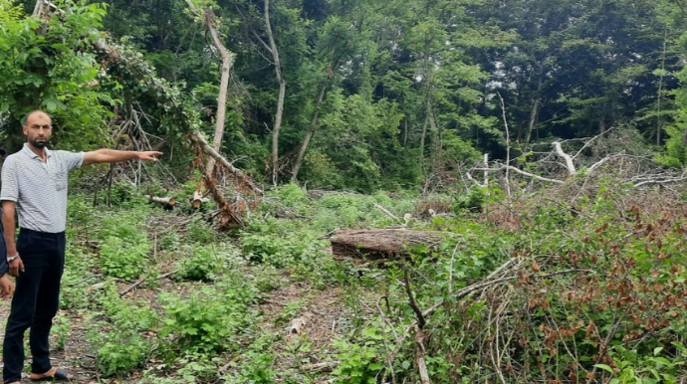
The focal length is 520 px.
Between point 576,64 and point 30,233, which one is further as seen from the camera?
point 576,64

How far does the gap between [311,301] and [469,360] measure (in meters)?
2.77

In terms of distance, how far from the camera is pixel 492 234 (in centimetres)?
516

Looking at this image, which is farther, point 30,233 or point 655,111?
point 655,111

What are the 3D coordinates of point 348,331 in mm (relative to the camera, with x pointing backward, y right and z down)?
(-5027, 52, 1341)

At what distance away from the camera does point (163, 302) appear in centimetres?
555

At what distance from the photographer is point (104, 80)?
805cm

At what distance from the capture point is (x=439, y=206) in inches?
534

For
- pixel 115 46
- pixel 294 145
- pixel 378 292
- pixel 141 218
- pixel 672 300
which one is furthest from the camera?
pixel 294 145

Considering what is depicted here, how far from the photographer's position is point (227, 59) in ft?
51.1

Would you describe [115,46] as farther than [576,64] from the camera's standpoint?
No

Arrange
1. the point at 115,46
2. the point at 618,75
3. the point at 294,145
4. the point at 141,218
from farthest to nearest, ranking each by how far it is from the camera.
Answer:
the point at 618,75
the point at 294,145
the point at 141,218
the point at 115,46

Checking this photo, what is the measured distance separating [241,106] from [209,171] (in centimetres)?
1349

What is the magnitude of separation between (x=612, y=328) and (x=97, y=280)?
5660 millimetres

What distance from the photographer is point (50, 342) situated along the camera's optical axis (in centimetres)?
459

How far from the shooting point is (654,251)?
3.46m

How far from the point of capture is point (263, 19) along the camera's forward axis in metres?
24.3

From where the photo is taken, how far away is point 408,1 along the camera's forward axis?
30.8 metres

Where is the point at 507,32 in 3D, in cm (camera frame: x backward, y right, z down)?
(-3456, 1079, -1053)

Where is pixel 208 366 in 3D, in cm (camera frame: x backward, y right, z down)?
(-406, -104, 135)

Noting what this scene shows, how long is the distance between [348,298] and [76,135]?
5427 mm

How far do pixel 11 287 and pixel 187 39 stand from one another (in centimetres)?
2212

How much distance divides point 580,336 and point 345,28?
21059 mm
